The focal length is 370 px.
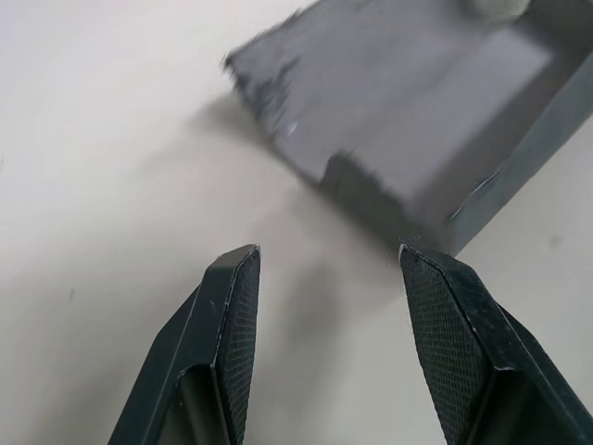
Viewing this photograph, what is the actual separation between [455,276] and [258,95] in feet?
0.406

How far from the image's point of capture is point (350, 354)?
117mm

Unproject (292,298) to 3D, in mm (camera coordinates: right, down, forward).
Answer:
(-1, 27, 131)

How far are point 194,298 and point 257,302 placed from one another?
38mm

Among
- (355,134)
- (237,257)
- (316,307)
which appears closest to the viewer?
(237,257)

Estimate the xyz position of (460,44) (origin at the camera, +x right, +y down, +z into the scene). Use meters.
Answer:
(0.090, -0.098, 0.196)

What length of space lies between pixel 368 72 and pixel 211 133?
8.6 cm

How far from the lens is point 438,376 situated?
0.076 m

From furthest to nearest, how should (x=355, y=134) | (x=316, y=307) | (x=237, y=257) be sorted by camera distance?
(x=355, y=134) > (x=316, y=307) > (x=237, y=257)

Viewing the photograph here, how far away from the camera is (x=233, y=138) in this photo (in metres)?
0.170

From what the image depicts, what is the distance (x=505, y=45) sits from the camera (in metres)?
0.194

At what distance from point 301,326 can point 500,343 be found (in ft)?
0.241

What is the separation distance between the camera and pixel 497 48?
0.193m

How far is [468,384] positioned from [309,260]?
0.263ft

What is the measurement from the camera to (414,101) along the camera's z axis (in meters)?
0.178

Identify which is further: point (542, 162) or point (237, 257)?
point (542, 162)

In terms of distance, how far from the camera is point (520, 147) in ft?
0.390

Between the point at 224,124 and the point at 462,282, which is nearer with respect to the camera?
the point at 462,282

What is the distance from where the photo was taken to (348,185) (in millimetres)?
143

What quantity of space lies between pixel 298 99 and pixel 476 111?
0.086 meters

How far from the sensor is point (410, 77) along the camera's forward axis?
0.185 meters

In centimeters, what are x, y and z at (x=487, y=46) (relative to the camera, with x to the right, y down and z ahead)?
(10.3, -9.6, 19.4)
